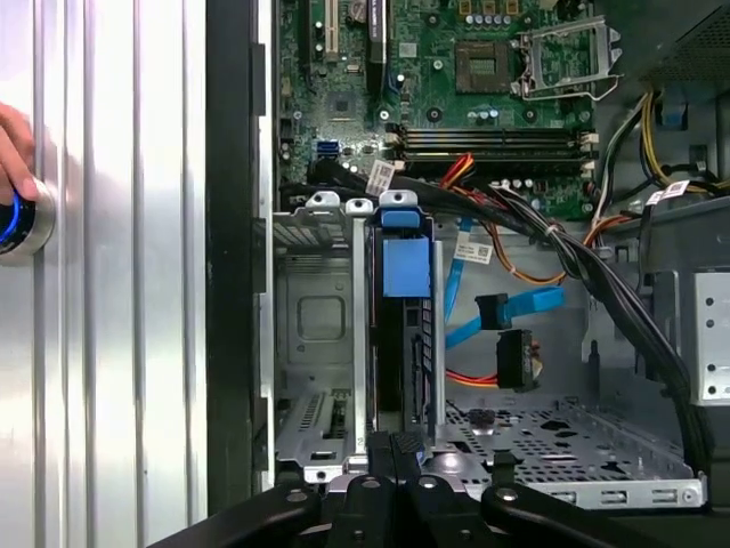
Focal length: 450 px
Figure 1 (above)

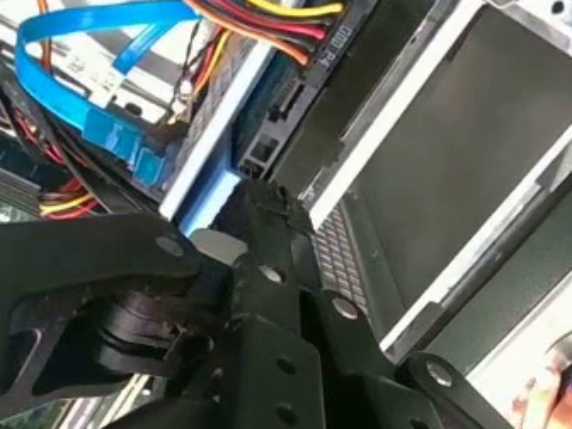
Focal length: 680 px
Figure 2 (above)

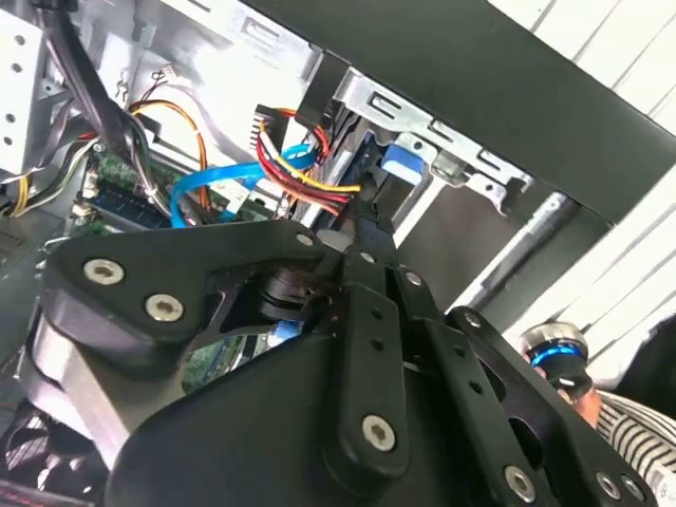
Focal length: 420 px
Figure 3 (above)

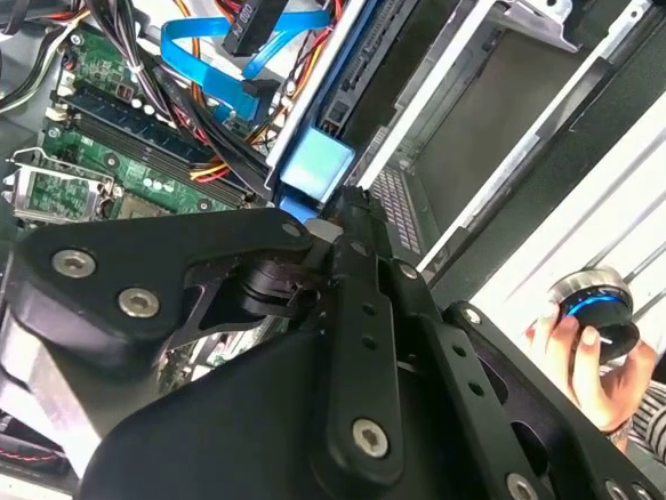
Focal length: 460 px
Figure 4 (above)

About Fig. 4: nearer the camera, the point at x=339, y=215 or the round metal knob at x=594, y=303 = The point at x=339, y=215
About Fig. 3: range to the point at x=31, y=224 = 0.335 m
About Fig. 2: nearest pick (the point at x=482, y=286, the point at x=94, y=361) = The point at x=94, y=361
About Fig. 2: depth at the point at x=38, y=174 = 0.313 m
